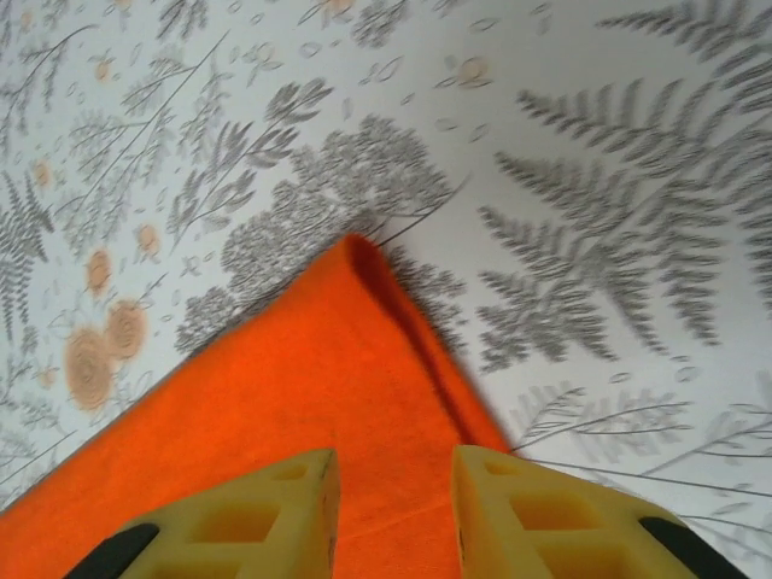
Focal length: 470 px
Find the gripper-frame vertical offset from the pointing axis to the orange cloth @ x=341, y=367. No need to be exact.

Go 3 cm down.

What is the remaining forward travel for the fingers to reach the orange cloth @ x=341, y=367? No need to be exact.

Looks like 8 cm.

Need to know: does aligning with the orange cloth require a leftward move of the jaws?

yep

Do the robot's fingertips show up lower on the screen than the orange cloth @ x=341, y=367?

Yep.

